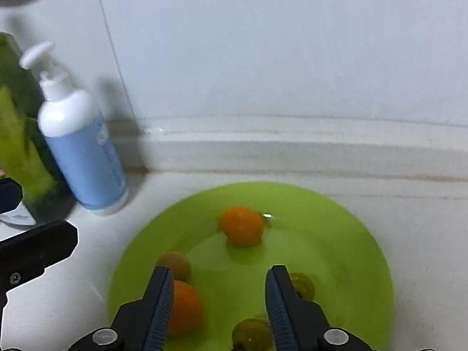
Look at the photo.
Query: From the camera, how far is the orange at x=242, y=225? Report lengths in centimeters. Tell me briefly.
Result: The distance between the lens and the orange at x=242, y=225 is 26.6 cm.
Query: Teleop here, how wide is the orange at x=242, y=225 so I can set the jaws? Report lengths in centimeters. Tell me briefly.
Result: For the orange at x=242, y=225, the width is 3.8 cm.
